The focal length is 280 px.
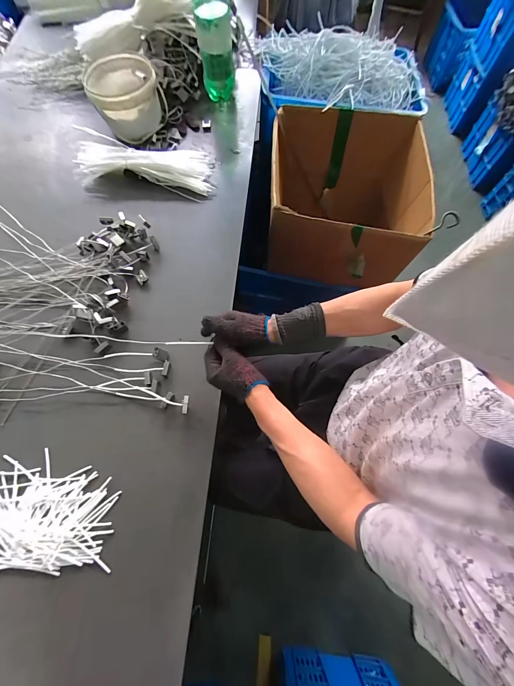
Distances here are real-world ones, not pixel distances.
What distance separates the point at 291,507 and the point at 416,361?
399mm

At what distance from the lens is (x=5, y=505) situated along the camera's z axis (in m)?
0.573

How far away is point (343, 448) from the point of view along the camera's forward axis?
1.552 ft

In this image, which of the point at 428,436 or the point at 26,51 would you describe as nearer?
the point at 428,436

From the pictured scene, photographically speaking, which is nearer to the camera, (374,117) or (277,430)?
(277,430)

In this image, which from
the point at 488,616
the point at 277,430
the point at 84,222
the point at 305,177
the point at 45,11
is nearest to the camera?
the point at 488,616

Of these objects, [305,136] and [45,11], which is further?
[45,11]

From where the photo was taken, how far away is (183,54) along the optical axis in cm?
99.2

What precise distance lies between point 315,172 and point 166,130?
1.884ft

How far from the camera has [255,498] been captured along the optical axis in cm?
57.8

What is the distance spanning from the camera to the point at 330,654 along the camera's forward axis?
3.545 feet

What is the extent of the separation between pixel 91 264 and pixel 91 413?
0.382 m

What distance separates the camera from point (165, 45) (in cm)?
98.8

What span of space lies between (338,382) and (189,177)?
2.422 ft

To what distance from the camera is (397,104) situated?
1119 mm

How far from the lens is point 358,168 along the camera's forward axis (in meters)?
1.103

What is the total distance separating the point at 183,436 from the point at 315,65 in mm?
1362

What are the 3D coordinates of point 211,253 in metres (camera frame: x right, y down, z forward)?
(-0.140, -0.273, 0.858)

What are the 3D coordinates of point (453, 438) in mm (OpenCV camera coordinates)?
(172, 84, 246)

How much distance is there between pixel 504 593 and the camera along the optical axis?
0.593 ft

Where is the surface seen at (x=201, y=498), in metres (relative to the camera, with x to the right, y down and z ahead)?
(-0.120, 0.336, 0.606)

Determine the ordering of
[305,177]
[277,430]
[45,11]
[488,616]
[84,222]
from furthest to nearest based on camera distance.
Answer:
[45,11] > [305,177] > [84,222] > [277,430] > [488,616]

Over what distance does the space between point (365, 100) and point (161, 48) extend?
0.767 metres
